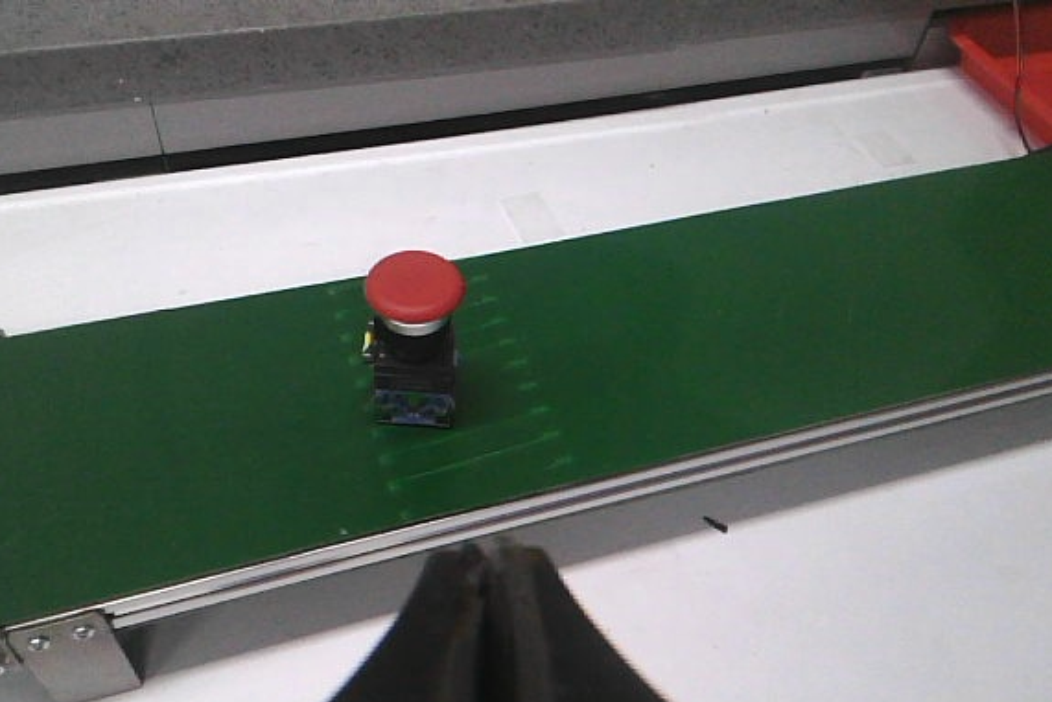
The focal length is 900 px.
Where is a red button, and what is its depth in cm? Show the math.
Pixel: (413, 286)
Endpoints: (365, 287), (465, 287)
Apparent size = 465 − 365 = 100 px
Real size ≈ 3.8 cm
Depth = focal length × real size / apparent size = 900 × 3.8 / 100 = 34.2 cm
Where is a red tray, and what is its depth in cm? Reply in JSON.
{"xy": [982, 32], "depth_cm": 71.9}
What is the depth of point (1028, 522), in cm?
46.1
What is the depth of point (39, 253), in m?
0.548
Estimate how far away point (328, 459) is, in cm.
38.1
